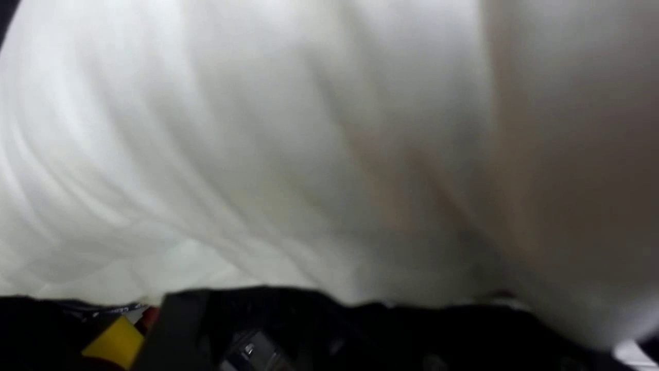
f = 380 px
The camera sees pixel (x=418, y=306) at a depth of 9.2 centimetres.
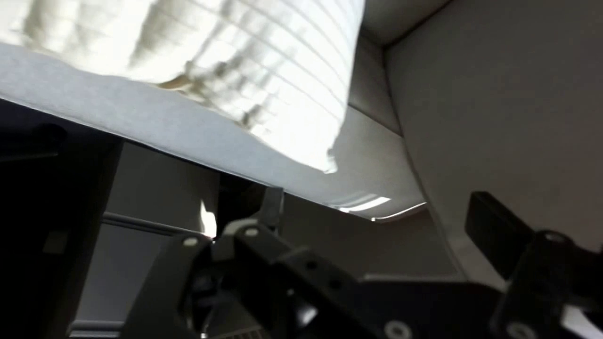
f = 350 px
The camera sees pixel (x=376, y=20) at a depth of 46.2 centimetres.
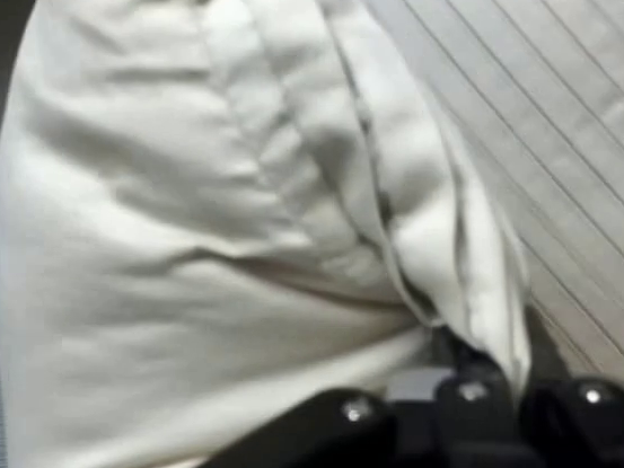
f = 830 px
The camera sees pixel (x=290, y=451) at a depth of 10.9 centimetres.
